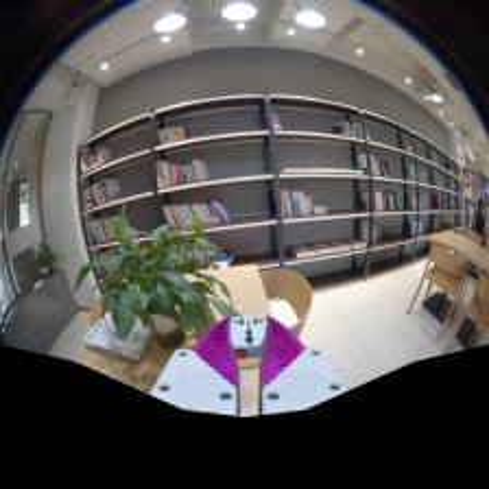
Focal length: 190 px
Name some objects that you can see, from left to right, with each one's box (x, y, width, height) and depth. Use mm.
1. bookshelf: [79, 94, 388, 194], 1743 mm
2. white book: [83, 312, 68, 48], 415 mm
3. book: [96, 146, 15, 20], 1492 mm
4. wooden chair: [260, 269, 52, 69], 876 mm
5. book: [332, 120, 19, 18], 1545 mm

